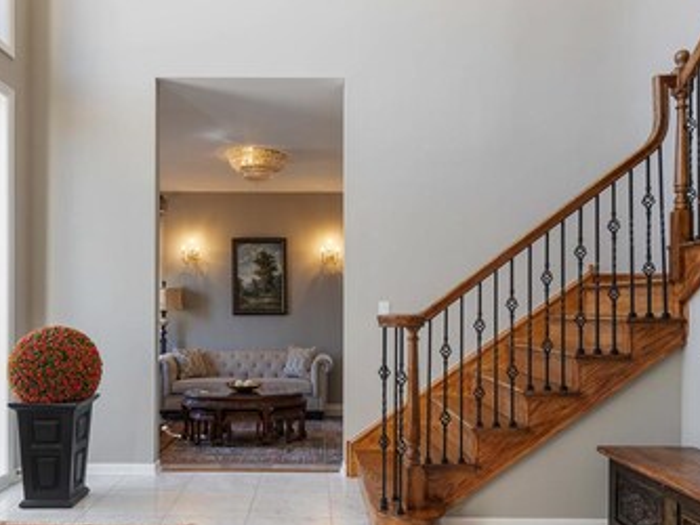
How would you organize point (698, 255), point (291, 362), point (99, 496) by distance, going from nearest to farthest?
1. point (698, 255)
2. point (99, 496)
3. point (291, 362)

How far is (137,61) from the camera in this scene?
16.4 ft

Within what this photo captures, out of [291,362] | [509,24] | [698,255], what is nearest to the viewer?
[698,255]

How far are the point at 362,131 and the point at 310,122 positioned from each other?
122 centimetres

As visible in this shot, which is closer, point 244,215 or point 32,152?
point 32,152

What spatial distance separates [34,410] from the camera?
3.91 m

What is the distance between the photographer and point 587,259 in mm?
4983

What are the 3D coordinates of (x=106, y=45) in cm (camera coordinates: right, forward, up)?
(-179, 498, 158)

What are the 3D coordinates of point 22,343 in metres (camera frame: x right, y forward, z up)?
(-2.00, 4.01, -0.49)

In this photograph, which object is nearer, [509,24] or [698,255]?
[698,255]

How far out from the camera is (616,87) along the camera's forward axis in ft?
16.7

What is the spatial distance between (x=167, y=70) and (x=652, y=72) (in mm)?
3466

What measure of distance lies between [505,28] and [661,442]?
3044mm

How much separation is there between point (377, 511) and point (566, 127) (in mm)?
3109

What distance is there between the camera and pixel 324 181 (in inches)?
346

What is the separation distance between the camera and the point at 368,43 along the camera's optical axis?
5.04 metres

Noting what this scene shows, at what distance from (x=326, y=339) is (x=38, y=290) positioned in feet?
15.8

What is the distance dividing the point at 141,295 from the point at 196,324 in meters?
4.31

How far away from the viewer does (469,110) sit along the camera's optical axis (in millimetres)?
5042

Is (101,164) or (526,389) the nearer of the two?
(526,389)

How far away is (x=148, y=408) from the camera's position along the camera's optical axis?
4840 mm

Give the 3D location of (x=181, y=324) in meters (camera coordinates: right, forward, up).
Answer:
(-2.30, 9.12, -0.85)

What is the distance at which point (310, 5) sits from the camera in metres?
5.04
